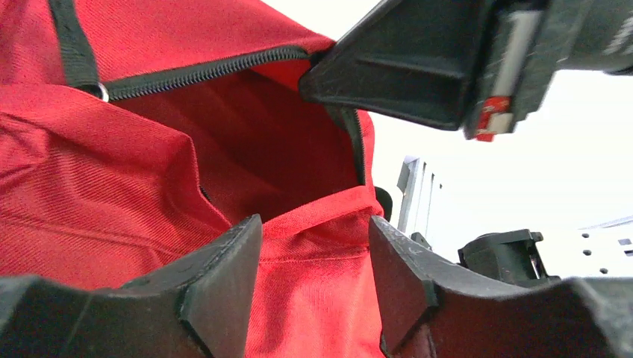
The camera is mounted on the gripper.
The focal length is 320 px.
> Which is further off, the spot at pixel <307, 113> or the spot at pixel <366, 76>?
The spot at pixel <307, 113>.
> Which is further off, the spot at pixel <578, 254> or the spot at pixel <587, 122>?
The spot at pixel <587, 122>.
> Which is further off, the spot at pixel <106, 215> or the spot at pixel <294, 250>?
The spot at pixel <294, 250>.
